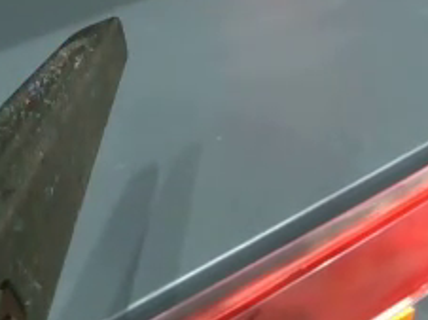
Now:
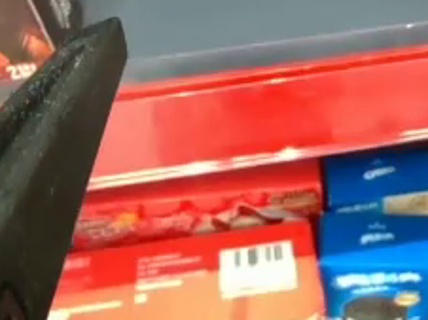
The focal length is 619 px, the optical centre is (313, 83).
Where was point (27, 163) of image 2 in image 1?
on the gripper
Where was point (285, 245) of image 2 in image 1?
out of view
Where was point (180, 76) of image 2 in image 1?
out of view
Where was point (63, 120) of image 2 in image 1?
on the gripper
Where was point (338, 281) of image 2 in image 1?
out of view
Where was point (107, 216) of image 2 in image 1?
out of view
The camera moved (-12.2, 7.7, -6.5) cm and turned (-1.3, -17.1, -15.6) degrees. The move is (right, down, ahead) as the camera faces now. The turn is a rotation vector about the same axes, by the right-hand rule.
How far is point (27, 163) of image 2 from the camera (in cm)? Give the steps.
Same point in image 1: it moves with the camera, so can't triangulate
Depth ≈ 8.8 cm
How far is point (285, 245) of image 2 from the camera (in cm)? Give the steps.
Same point in image 1: out of view, so can't triangulate
Depth ≈ 44.1 cm
